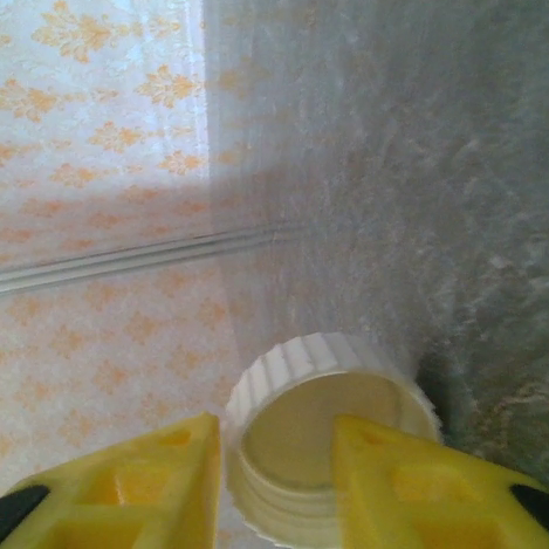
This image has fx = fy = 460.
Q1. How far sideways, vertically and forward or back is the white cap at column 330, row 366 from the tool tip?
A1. 1.0 centimeters right, 1.9 centimeters up and 0.1 centimeters back.

